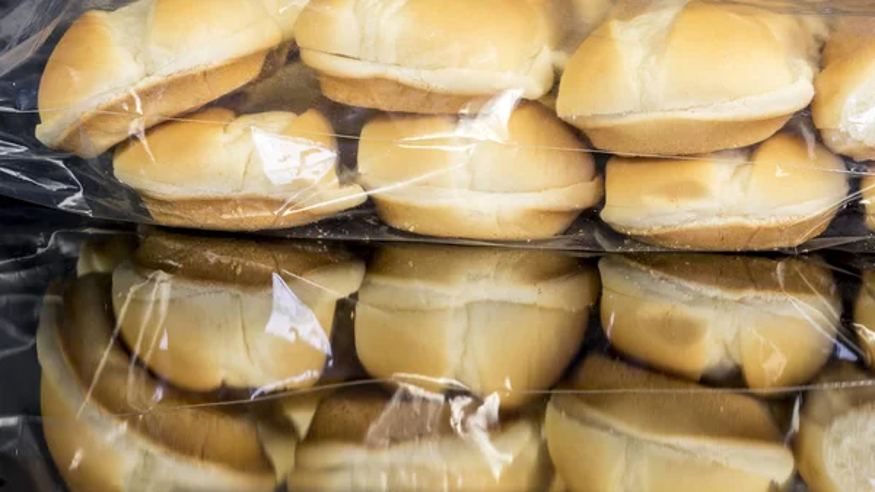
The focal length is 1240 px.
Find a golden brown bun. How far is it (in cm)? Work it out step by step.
Location: (238, 170)
Endpoints: (115, 170), (363, 193)
Span in the image = √((363 − 115)² + (193 − 170)²) = 249 px
True span ≈ 10.3 cm
Distance from the camera = focal length × true span ÷ span in the image = 1240 × 10.3 ÷ 249 = 51.3 cm
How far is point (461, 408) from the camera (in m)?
0.472
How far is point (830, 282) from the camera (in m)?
0.548
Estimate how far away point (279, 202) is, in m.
0.526
